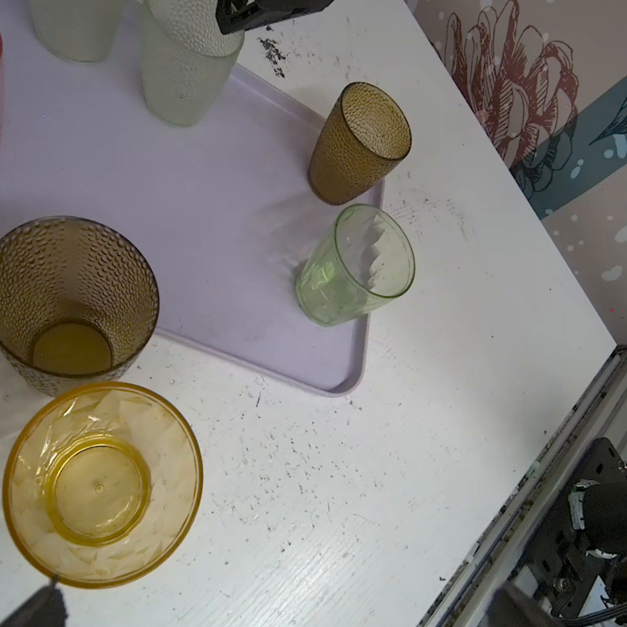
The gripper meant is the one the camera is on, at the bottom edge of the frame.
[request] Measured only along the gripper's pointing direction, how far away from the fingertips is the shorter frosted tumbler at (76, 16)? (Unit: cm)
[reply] 31.7
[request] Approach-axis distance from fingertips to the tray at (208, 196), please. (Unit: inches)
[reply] 12.7
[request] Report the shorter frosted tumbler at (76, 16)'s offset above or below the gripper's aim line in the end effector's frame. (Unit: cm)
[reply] up 15.6
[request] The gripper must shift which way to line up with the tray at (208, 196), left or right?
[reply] left
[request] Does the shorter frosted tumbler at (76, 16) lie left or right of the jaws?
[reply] left
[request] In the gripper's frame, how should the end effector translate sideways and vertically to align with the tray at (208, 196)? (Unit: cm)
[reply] left 5.2, up 4.0
